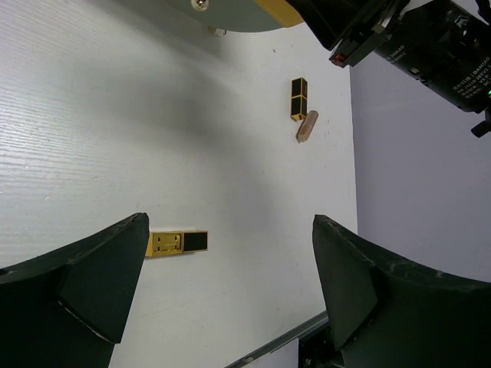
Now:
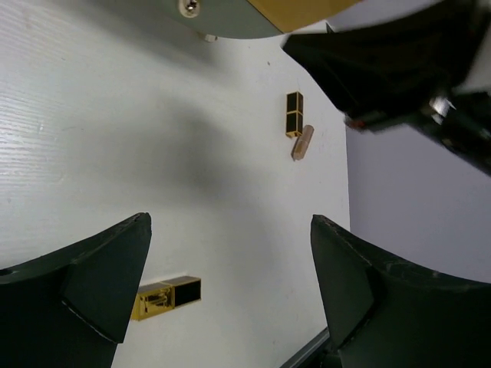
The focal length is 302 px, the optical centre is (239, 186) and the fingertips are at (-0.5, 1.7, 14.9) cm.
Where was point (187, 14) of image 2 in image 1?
[198, 8]
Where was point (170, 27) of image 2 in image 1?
[183, 23]
